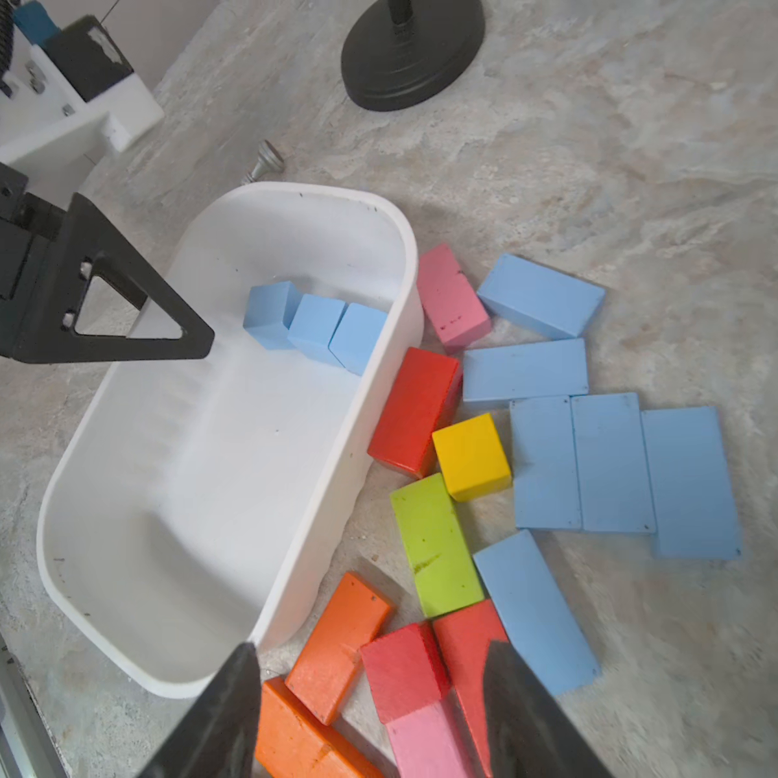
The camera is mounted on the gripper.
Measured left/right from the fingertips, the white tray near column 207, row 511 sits 110 mm left.
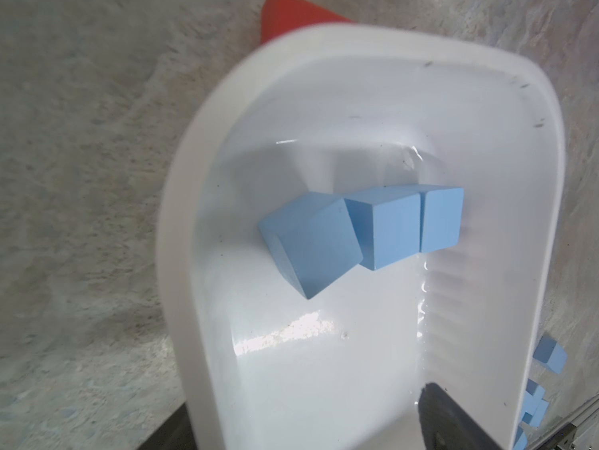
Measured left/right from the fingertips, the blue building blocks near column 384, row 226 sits 26 mm right.
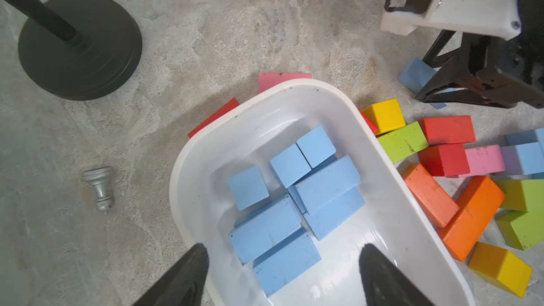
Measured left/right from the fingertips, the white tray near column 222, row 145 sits 58 mm left.
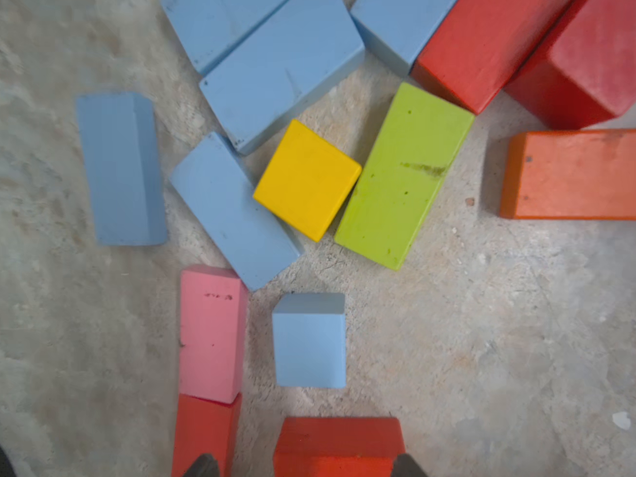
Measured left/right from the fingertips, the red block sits 12 mm right.
